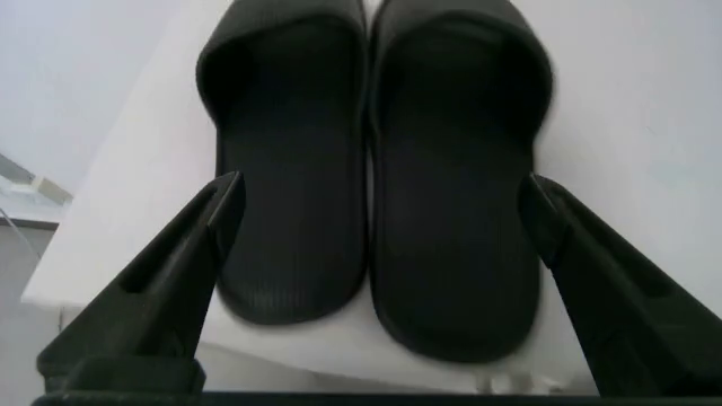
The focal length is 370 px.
Q1. Say the depth of the spot at pixel x=648, y=320. A rough figure will do. Say it as you would aloud.
A1. Seven centimetres

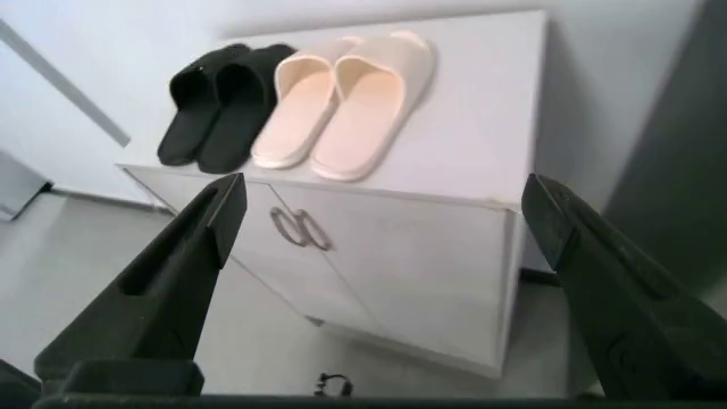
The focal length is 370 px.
Q2. Say the depth of the spot at pixel x=611, y=342. A rough figure will do. Say it as you would aloud.
A2. Eight centimetres

